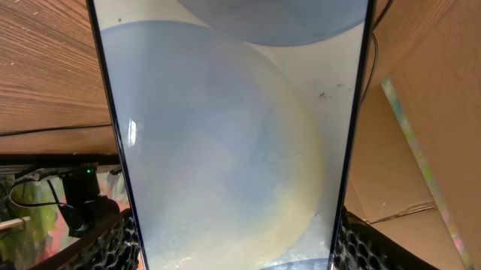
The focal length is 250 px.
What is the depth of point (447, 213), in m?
0.726
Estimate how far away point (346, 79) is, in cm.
6.9
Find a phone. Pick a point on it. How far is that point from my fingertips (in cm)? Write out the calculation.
Where the fingertips would meet: pixel (238, 221), depth ≈ 9.5 cm
Phone: pixel (233, 73), depth ≈ 6.9 cm
Ahead = object depth - fingertip depth = 6.9 - 9.5 = -2.6 cm
Right of the fingertips ≈ -0.1 cm
Down from the fingertips ≈ -5.1 cm
Distance = √(ahead² + right² + down²) = √((-2.6)² + (-0.1)² + (-5.1)²) = 5.7 cm
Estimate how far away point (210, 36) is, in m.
0.065
